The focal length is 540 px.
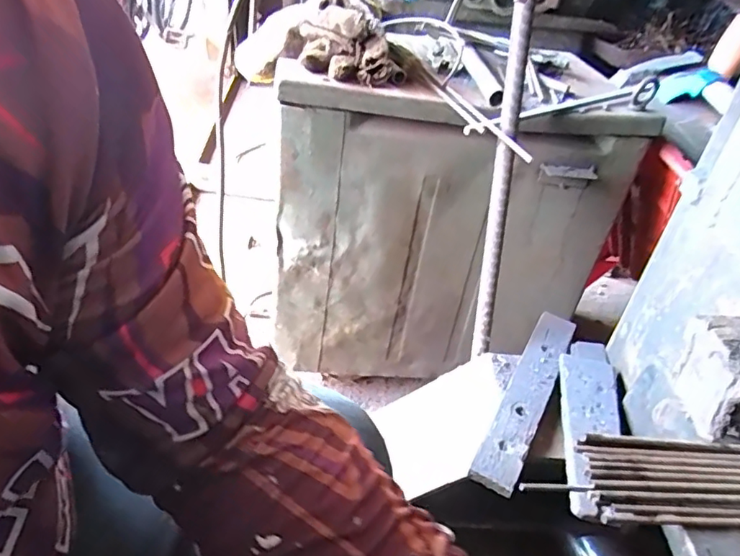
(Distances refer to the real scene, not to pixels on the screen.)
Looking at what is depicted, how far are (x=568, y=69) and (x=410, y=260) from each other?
0.389 m

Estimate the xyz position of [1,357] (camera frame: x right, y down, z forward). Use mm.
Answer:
(-131, 28, 193)

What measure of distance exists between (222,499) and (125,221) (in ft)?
0.510

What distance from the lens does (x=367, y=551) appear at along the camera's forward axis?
27.1cm

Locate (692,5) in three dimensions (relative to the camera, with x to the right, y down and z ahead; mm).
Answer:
(1371, -1157, 2307)

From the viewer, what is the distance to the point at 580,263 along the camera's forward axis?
84.0 cm

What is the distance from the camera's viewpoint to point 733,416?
426mm

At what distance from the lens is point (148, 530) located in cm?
37.3

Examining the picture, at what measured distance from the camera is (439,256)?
31.36 inches

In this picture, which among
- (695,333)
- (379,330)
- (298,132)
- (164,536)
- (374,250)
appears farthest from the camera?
(379,330)

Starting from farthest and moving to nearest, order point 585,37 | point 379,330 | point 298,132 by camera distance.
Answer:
point 585,37, point 379,330, point 298,132

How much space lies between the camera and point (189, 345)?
0.252 metres

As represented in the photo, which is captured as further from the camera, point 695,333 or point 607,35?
point 607,35

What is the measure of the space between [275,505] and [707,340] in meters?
0.376

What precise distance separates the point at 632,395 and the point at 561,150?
1.035 feet

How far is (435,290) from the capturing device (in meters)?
0.826

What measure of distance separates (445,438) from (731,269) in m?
0.445

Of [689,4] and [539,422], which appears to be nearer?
[539,422]

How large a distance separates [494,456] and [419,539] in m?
0.302

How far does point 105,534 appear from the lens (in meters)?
0.365

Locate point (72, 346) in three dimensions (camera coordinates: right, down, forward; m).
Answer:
(-0.122, 0.028, 0.222)

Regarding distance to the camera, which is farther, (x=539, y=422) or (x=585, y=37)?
(x=585, y=37)

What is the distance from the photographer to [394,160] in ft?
2.283
